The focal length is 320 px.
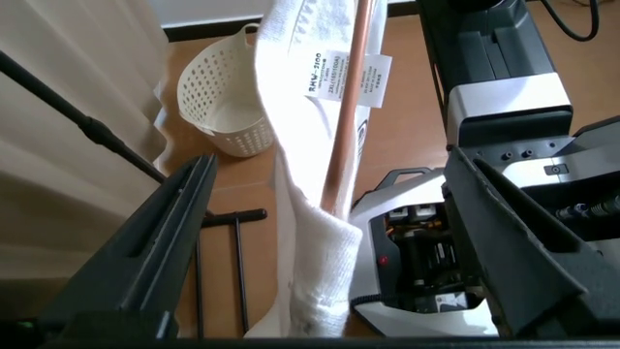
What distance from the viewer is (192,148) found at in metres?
1.412

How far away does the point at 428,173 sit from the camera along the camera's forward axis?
1074 mm

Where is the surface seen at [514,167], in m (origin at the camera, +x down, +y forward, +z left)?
(-0.011, 0.390, -0.262)

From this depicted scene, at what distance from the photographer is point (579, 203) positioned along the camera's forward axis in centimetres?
37.4

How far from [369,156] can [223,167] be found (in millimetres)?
643

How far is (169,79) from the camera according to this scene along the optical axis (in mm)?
1541

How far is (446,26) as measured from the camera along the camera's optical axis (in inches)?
17.96

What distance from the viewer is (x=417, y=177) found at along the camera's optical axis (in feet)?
3.526

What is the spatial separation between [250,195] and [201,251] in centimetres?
29.4

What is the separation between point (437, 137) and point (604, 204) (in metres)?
1.083

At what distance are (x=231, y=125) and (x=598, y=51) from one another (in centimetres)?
170.0

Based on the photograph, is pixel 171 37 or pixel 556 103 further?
pixel 171 37

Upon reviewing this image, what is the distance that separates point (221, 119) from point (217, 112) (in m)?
0.034

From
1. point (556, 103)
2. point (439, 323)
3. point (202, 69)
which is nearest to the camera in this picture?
point (556, 103)

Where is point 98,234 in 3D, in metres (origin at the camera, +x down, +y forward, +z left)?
(0.155, 0.825, 0.554)

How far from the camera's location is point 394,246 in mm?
996

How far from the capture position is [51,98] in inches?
17.05

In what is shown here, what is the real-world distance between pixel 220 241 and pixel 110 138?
0.798 meters

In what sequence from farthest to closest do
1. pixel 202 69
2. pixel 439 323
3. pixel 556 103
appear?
1. pixel 202 69
2. pixel 439 323
3. pixel 556 103

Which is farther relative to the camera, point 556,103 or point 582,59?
point 582,59

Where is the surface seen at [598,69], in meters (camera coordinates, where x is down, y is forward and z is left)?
(-0.474, 1.382, -1.298)

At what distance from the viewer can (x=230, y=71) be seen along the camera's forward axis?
131.5 cm

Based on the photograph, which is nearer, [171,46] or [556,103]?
[556,103]
